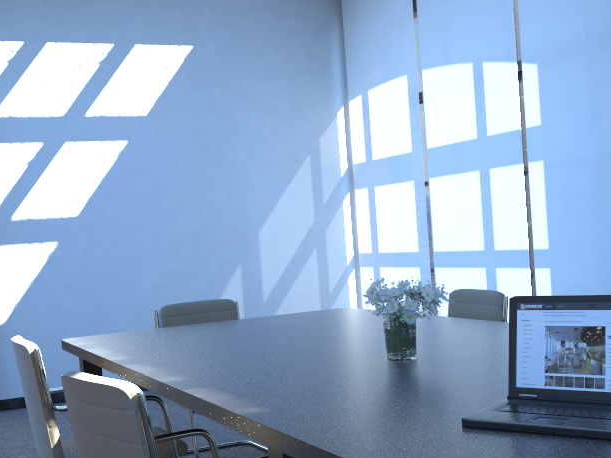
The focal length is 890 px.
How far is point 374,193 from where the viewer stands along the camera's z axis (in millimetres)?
8366

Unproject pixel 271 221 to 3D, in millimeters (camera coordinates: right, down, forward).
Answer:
(-324, -70, 8407)

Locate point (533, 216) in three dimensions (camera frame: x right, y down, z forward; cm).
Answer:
(163, -9, 639)

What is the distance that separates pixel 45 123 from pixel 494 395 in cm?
591

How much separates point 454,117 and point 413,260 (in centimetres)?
136

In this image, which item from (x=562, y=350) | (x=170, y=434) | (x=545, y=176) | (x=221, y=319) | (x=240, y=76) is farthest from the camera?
(x=240, y=76)

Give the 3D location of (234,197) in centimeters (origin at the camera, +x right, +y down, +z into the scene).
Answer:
(-66, -29, 825)

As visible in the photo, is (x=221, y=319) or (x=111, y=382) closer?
(x=111, y=382)

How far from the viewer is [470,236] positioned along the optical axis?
7071 mm

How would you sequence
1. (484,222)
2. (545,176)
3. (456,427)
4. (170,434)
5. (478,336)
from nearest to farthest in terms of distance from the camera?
(456,427) → (170,434) → (478,336) → (545,176) → (484,222)

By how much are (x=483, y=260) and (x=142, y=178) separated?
10.1ft

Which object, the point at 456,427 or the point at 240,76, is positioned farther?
the point at 240,76

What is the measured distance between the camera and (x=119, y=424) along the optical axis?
8.01 ft

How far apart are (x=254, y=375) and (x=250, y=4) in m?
5.92

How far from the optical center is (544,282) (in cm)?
633

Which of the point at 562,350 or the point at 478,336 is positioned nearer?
the point at 562,350

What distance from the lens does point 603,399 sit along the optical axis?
217cm

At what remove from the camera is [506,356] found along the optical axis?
3.15 meters

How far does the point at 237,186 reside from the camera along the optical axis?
326 inches

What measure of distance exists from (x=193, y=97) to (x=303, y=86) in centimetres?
113

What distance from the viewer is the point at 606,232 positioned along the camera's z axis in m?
5.77

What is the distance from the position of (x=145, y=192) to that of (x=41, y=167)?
93 cm

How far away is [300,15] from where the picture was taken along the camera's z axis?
862 centimetres
